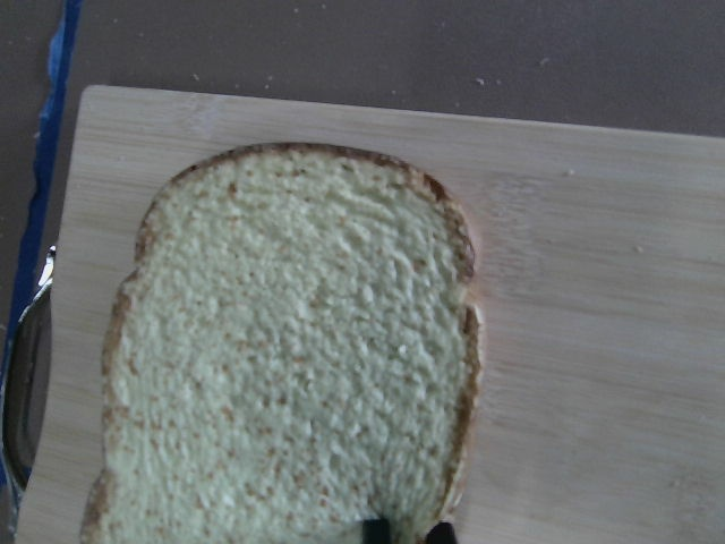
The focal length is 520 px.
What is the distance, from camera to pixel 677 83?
16.4 cm

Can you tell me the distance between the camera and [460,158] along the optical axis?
0.165m

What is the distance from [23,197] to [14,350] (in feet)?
0.207

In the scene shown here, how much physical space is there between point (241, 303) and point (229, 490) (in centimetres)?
5.4

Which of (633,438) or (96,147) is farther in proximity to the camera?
(96,147)

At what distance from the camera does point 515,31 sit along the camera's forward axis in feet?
0.575

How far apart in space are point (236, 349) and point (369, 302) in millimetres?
43

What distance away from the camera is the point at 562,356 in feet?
0.512

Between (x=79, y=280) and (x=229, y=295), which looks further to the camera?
(x=79, y=280)

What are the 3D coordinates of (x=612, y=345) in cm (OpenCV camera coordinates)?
(7.3, 2.2, 15.3)

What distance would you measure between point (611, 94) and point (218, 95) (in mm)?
133

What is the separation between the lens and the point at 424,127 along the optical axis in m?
0.169

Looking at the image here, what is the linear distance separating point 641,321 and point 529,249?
0.123ft

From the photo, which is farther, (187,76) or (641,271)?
(187,76)

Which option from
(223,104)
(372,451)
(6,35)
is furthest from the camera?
(6,35)

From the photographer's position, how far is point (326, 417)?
0.148 m

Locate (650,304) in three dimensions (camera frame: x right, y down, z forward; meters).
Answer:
(0.083, 0.010, 0.151)

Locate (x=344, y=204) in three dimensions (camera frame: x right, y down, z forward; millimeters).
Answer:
(-5, -19, 150)

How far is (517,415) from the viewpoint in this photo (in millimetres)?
159

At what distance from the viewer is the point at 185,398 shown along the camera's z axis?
0.511ft

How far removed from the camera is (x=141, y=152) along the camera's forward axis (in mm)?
191

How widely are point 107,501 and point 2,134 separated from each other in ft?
0.530

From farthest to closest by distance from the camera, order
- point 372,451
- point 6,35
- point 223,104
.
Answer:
point 6,35 → point 223,104 → point 372,451
